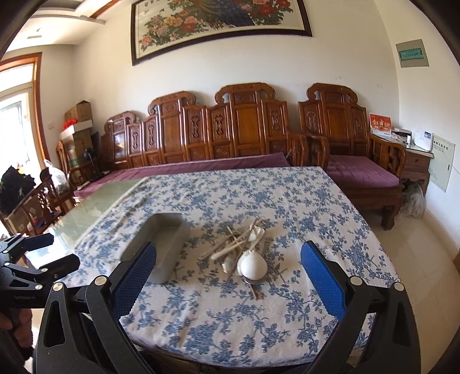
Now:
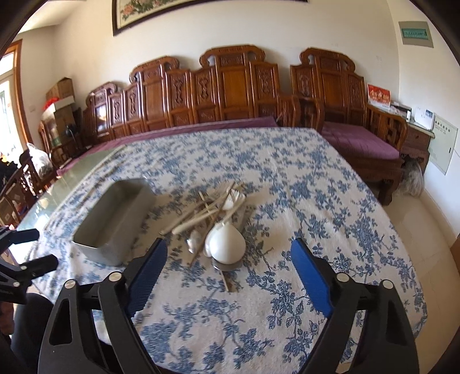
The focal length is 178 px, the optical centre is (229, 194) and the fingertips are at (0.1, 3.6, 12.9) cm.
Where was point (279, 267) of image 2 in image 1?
[292, 281]
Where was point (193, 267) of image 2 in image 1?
[228, 283]
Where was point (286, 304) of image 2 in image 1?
[297, 306]
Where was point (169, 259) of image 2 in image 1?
[208, 278]
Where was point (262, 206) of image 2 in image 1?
[277, 238]
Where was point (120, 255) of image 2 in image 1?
[166, 275]
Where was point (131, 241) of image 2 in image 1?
[174, 264]
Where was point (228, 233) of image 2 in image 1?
[254, 258]
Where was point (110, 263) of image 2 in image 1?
[156, 282]
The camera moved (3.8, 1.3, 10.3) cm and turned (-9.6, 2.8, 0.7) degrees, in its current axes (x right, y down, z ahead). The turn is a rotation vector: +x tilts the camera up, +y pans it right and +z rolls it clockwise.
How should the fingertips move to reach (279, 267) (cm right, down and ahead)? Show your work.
Same point in image 1: (292, 281)
Lens distortion: too large to triangulate
Estimated depth ≈ 23.5 cm
Right of the camera ≈ 7.4 cm
Down from the camera ≈ 10.7 cm
Offset = (right, down, depth) − fingertips = (7.4, 10.7, 23.5) − (0.1, 3.6, 12.9) = (7.3, 7.1, 10.6) cm
Between the fingers? no
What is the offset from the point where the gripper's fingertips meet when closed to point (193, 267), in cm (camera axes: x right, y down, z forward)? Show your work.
Same point in image 1: (228, 283)
Lens distortion: too large to triangulate
Estimated depth ≈ 25.1 cm
Right of the camera ≈ -5.4 cm
Down from the camera ≈ 11.1 cm
Offset = (right, down, depth) − fingertips = (-5.4, 11.1, 25.1) − (0.1, 3.6, 12.9) = (-5.5, 7.5, 12.2) cm
Between the fingers? no
